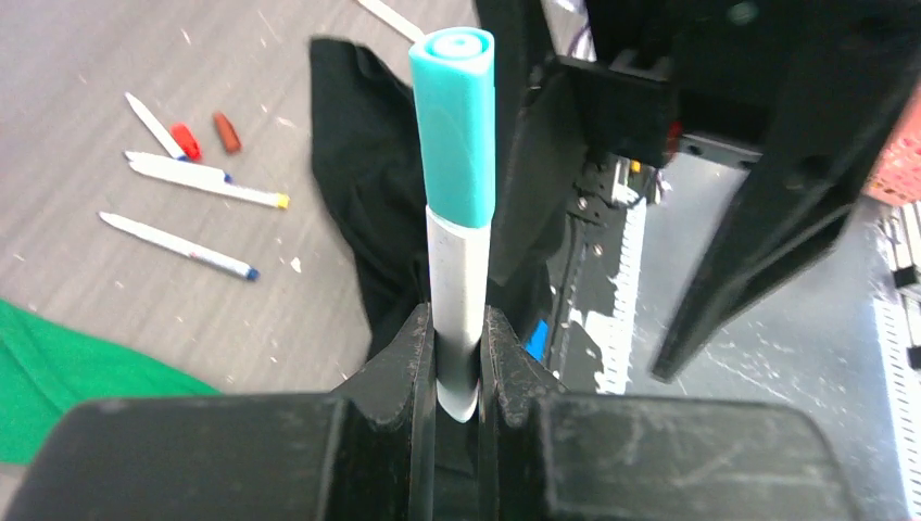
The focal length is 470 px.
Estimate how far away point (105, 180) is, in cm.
38.7
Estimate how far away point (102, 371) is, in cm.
32.0
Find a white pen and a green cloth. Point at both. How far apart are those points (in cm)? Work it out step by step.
White pen: pixel (136, 228), depth ≈ 37.5 cm
Green cloth: pixel (65, 368), depth ≈ 31.3 cm
Gap in the image plane ≈ 9.9 cm
Depth gap = 37.5 - 31.3 = 6.2 cm
Total distance = √(gap in the image plane² + depth gap²) = √(9.9² + 6.2²) = 11.7 cm
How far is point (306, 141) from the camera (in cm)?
45.6
